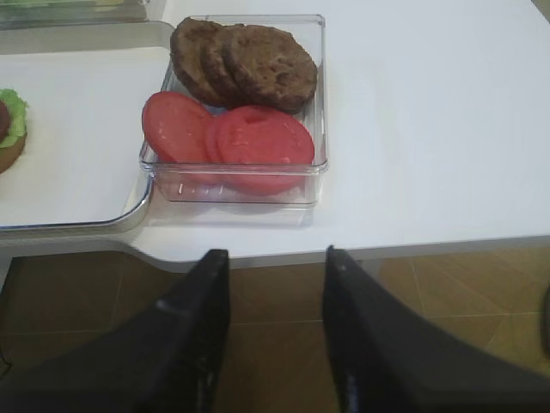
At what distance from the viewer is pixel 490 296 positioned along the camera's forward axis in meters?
1.109

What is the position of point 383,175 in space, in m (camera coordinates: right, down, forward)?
(0.088, -0.015, 0.347)

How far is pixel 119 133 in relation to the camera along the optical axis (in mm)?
385

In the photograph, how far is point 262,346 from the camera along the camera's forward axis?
3.426 feet

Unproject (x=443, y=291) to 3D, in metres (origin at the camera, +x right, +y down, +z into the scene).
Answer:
(0.438, 0.257, 1.110)

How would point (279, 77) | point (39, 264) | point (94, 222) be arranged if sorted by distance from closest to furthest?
1. point (94, 222)
2. point (279, 77)
3. point (39, 264)

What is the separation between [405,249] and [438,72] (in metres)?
0.203

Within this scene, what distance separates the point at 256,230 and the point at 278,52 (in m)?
0.154

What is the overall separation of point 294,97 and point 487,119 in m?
0.179

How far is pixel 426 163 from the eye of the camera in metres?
0.354

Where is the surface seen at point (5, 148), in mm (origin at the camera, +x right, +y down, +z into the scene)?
(-226, -38, 352)

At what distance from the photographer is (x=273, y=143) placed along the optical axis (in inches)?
12.93

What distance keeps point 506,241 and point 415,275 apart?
2.821 ft

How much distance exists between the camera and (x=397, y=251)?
0.318 metres

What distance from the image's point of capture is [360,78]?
1.377ft

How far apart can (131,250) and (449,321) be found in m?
0.970

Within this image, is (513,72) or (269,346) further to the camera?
(269,346)

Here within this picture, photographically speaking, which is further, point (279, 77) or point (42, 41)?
point (42, 41)

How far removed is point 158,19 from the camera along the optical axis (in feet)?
1.510

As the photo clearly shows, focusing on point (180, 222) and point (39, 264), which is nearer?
point (180, 222)

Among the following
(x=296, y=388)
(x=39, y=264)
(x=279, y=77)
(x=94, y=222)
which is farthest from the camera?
(x=39, y=264)

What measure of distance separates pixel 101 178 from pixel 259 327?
79.9 cm

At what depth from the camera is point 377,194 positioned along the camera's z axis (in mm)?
337
